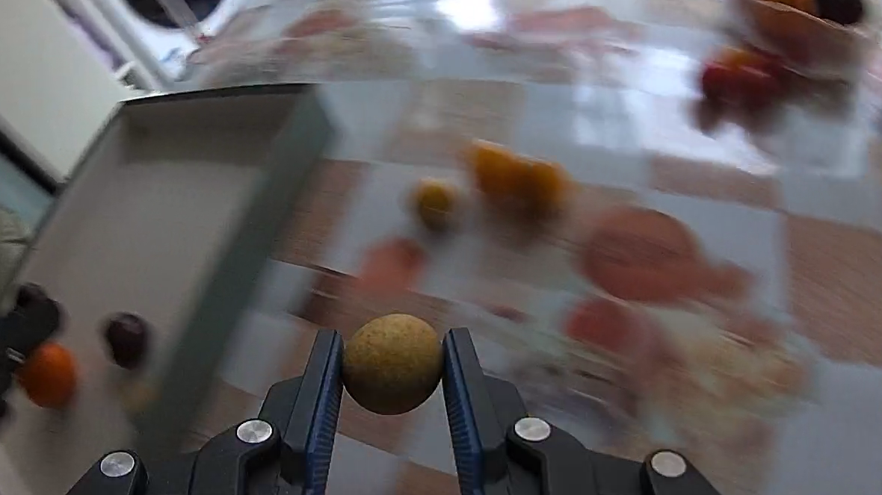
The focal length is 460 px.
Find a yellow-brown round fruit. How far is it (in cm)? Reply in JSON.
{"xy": [392, 373], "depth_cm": 10.3}
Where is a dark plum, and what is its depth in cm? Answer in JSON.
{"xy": [125, 340], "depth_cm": 19.5}
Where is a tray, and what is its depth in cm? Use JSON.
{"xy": [193, 195], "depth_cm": 26.9}
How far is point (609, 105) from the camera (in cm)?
20.3
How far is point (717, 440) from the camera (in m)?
0.113
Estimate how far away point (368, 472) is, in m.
0.152
